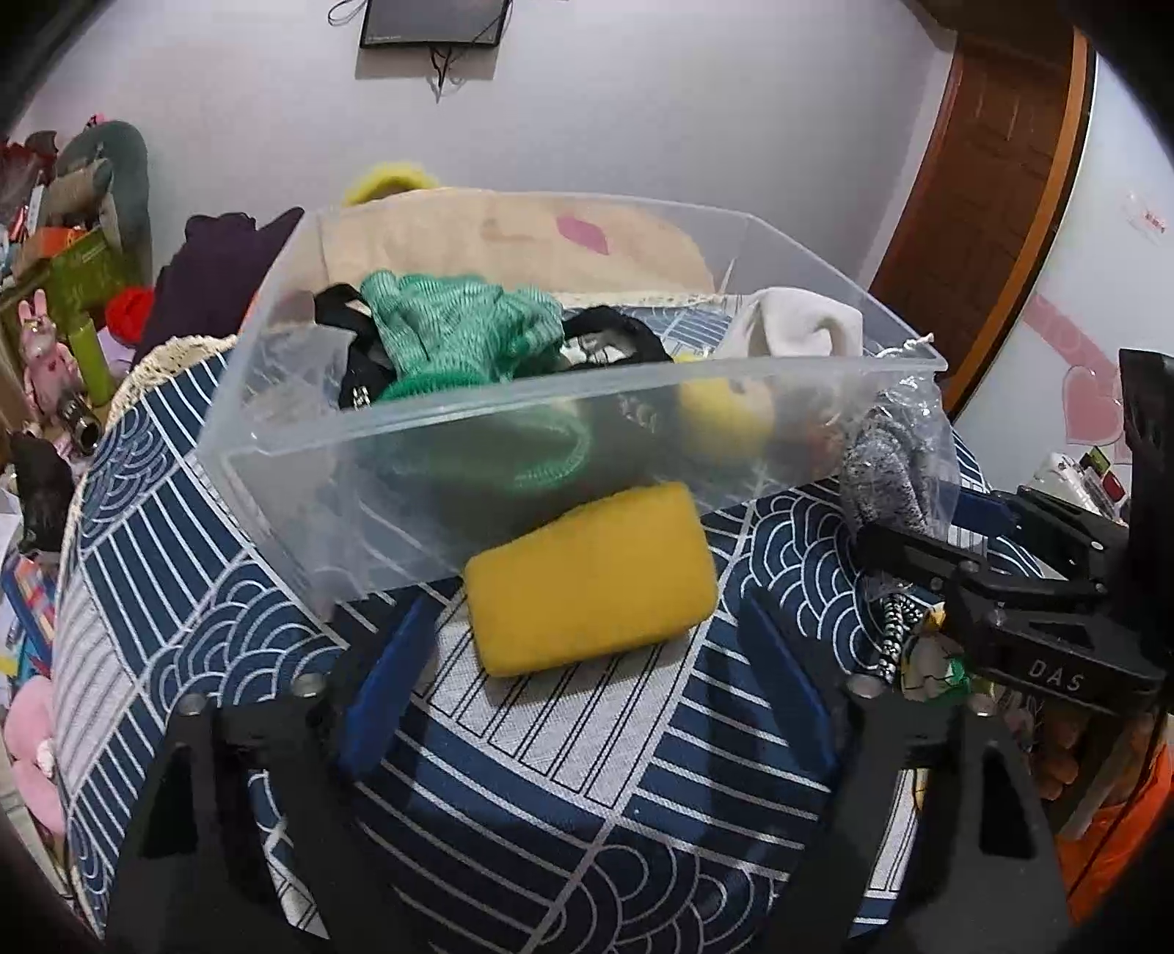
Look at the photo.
[request] Considering the location of the navy cloth at pixel column 587, row 792, what displacement along the camera's left/right, up/down and forward/back would the yellow plush toy at pixel column 723, row 418 need to reach it?
[reply] Left: 0.037 m; down: 0.100 m; back: 0.018 m
[request] Tell me the move, in the camera's own directions (left/right, up/down, forward/back), that brings the yellow sponge at pixel column 591, row 583 to where the yellow plush toy at pixel column 723, row 418 is.
[reply] Right: 0.036 m; up: 0.041 m; forward: 0.010 m
[request] Is the white sock closer to the camera or farther from it than the yellow plush toy?
[reply] Farther
[request] If the robot picked up the yellow sponge, would it need to carry it left or right to reach the white sock?
[reply] Right
[request] Estimate the width of the yellow sponge: is it above 0.08 m?
[reply] No
[request] Compared to the white sock, is the navy cloth at pixel column 587, row 792 down or up on screen?
[reply] Down
